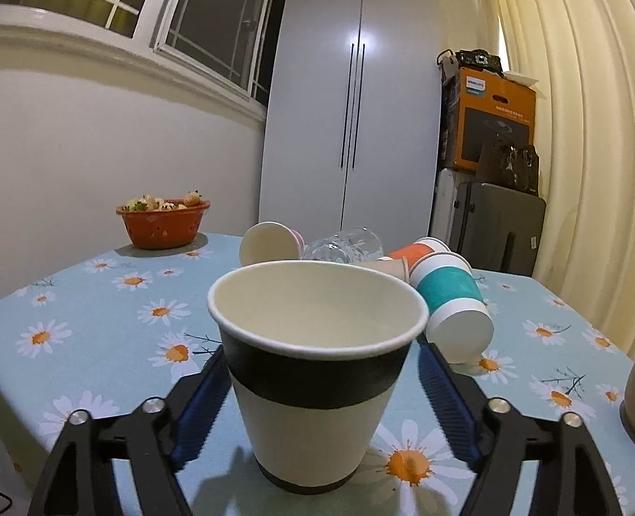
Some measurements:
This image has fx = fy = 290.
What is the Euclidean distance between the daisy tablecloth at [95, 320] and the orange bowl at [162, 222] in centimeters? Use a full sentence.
The Euclidean distance from the daisy tablecloth at [95, 320] to the orange bowl at [162, 222] measures 23.9 cm.
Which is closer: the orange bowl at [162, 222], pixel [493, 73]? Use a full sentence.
Of the orange bowl at [162, 222] and pixel [493, 73], nearest the camera position is the orange bowl at [162, 222].
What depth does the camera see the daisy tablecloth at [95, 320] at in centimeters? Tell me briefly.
The daisy tablecloth at [95, 320] sits 21.0 cm from the camera.
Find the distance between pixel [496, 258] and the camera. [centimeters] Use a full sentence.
Seen from the camera, pixel [496, 258] lies at a depth of 103.2 cm.
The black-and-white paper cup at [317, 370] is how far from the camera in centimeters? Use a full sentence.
Measured from the camera, the black-and-white paper cup at [317, 370] is 6.5 cm away.
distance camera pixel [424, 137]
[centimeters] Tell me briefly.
The camera is separated from pixel [424, 137] by 143.8 cm.
